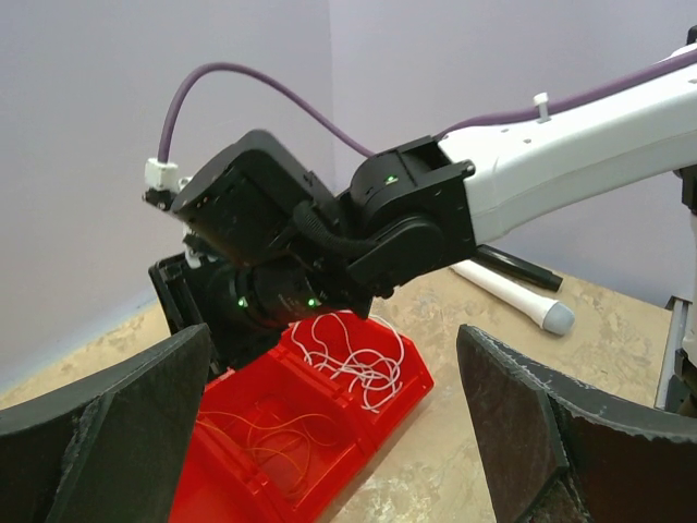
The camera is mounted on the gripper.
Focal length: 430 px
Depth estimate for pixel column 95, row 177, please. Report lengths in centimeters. about 60.5 cm
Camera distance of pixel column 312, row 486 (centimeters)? about 45.8 cm
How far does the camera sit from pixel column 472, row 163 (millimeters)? about 233 mm
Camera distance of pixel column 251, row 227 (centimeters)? about 23.5 cm
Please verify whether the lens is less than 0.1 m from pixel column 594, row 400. yes
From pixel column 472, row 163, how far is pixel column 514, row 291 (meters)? about 0.504 m
